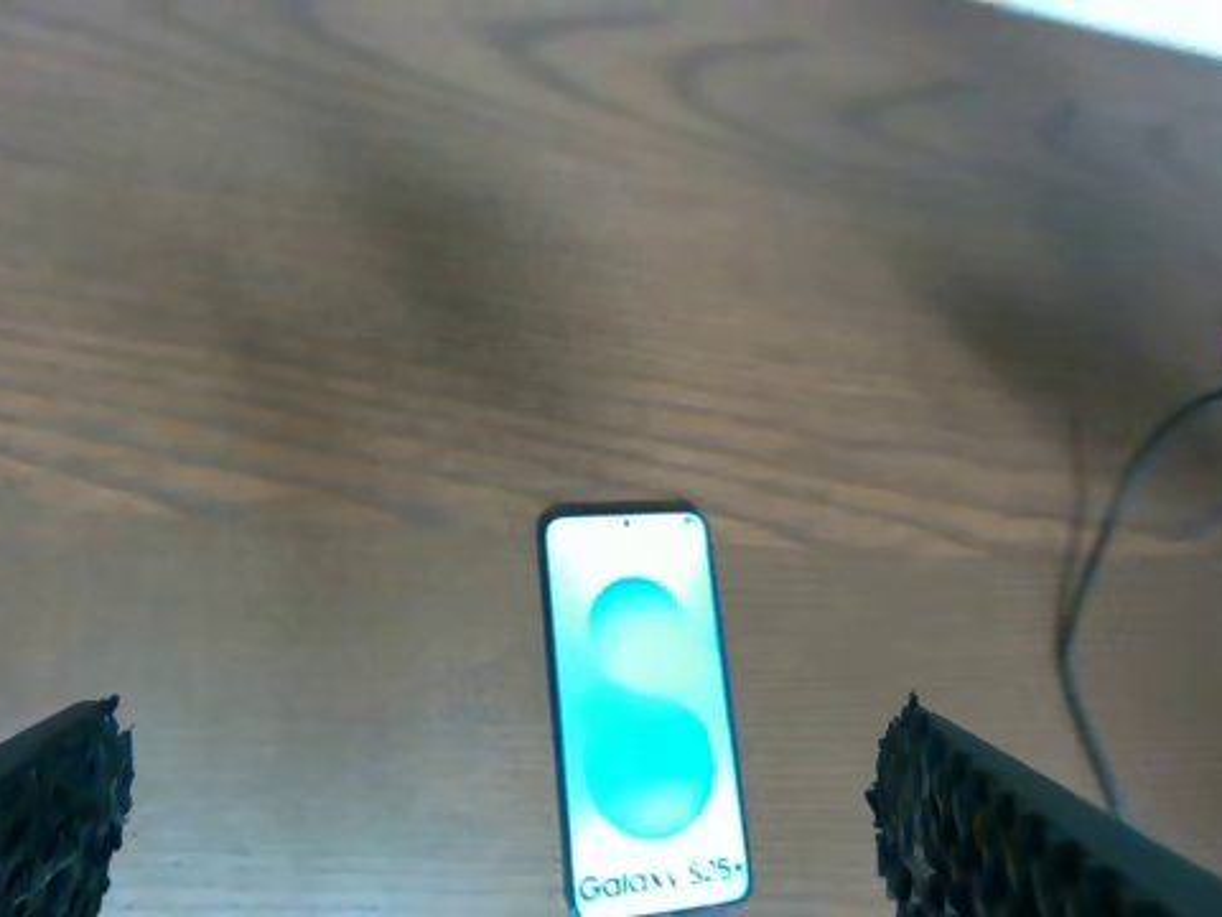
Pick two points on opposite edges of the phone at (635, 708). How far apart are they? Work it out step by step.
Physical size: about 7.5 cm
Opposite edges: (554, 715), (729, 700)
Size in the image = sqrt((729 - 554)^2 + (715 - 700)^2) = 176 px
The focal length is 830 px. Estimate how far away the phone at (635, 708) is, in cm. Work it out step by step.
Distance from the camera = focal length * physical size / size in the image = 830 * 7.5 / 176 = 35.4 cm
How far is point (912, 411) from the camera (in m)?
0.415
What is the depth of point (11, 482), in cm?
30.3
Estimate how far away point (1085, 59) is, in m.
0.523
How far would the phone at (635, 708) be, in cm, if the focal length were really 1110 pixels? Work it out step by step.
Distance from the camera = focal length * physical size / size in the image = 1110 * 7.5 / 176 = 47.3 cm
